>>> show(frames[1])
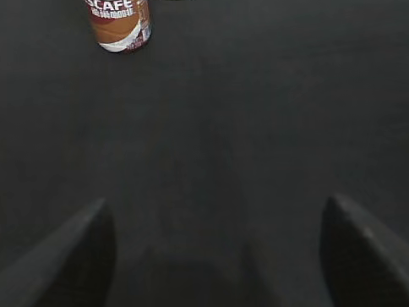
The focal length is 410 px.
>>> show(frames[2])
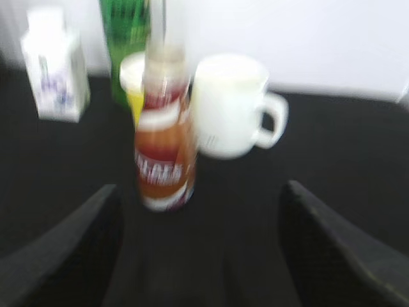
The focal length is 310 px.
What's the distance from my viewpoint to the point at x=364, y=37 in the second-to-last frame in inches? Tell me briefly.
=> Maybe 15.5 inches.
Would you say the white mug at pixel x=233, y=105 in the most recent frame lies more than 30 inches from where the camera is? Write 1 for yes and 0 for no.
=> 0
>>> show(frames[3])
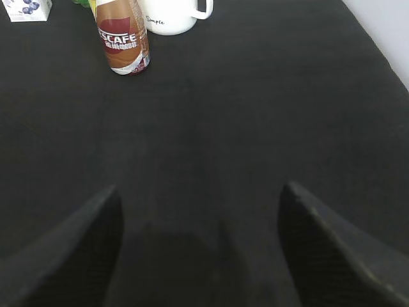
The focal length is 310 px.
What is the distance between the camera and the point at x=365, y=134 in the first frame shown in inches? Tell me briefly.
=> Somewhere near 13.0 inches.
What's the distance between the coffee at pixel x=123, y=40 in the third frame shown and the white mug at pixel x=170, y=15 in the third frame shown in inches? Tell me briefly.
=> Roughly 4.3 inches.
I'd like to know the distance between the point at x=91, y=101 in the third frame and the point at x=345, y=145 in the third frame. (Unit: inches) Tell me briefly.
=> Estimated: 11.2 inches.
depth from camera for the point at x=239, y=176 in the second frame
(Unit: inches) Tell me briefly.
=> 11.8 inches, roughly.
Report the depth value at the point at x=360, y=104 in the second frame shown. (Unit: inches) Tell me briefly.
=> 16.5 inches.
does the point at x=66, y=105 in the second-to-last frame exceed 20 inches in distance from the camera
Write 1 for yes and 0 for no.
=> 0
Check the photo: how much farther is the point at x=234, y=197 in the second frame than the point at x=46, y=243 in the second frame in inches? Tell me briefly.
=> 8.1 inches more distance.
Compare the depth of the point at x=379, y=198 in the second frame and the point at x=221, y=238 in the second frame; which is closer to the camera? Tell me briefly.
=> I'd say the point at x=221, y=238 in the second frame.
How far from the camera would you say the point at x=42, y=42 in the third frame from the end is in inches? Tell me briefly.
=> The point at x=42, y=42 in the third frame from the end sits about 16.0 inches away.
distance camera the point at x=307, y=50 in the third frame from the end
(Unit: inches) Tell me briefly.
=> I'd estimate 15.2 inches.
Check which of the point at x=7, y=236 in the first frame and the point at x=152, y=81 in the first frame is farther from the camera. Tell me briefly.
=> The more distant is the point at x=152, y=81 in the first frame.
